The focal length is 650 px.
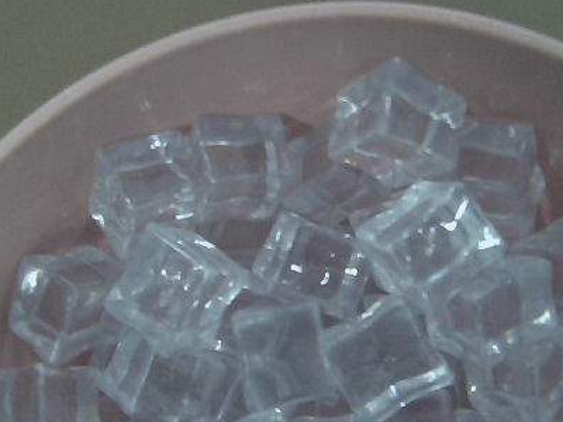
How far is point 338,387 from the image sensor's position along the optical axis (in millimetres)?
153

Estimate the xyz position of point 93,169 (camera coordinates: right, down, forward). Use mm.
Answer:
(-43, -9, 149)

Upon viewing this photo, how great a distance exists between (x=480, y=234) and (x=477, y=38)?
44 millimetres

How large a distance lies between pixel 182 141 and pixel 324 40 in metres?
0.04

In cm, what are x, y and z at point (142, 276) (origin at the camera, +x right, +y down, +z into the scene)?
(-3.3, 1.5, 15.4)

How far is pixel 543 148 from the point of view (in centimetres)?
15.7

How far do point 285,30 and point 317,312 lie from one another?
64 mm

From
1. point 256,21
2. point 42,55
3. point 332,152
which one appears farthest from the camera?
point 42,55

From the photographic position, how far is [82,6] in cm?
23.7

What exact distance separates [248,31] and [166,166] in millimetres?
38

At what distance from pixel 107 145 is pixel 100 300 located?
0.04 metres

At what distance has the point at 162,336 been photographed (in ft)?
0.51

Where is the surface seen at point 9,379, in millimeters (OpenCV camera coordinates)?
(-63, 39, 151)

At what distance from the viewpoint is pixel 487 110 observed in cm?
15.3

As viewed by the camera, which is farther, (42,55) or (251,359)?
(42,55)

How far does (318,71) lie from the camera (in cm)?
14.5

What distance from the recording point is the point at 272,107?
153 millimetres

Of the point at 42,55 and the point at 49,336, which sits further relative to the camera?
the point at 42,55

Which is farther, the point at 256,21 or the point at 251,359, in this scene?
the point at 251,359

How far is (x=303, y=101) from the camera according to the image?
0.15 meters

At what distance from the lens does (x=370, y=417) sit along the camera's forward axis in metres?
0.15

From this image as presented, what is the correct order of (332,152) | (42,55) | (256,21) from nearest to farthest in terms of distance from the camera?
(256,21)
(332,152)
(42,55)

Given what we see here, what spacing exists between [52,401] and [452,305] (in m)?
0.10
